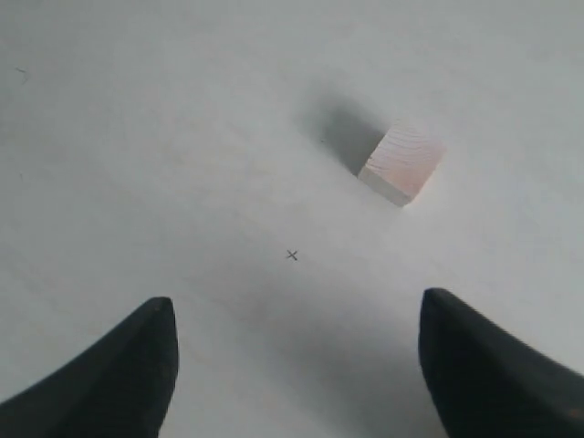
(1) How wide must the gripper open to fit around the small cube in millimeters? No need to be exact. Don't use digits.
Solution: thirty-seven millimetres
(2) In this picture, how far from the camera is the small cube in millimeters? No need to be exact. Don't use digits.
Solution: two hundred eighty-six millimetres
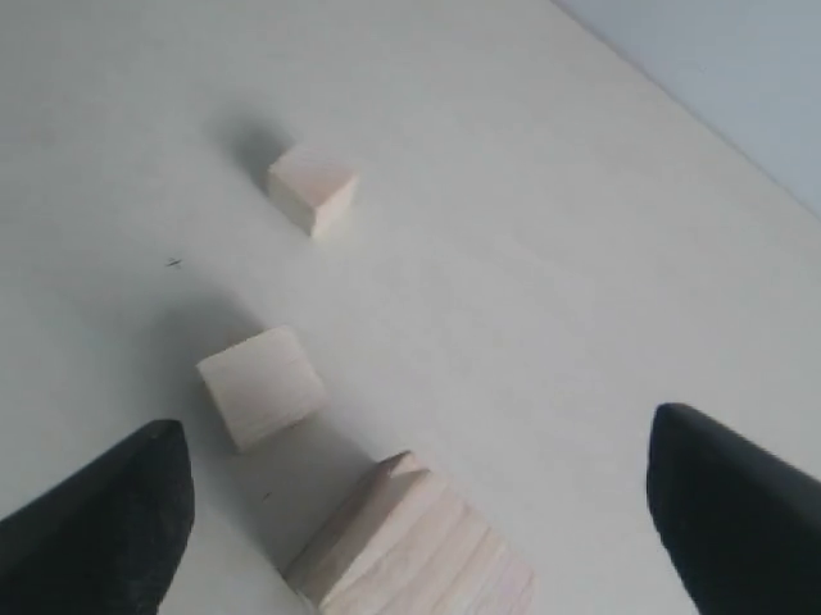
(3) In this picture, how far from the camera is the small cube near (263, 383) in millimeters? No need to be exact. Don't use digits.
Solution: three hundred twenty millimetres
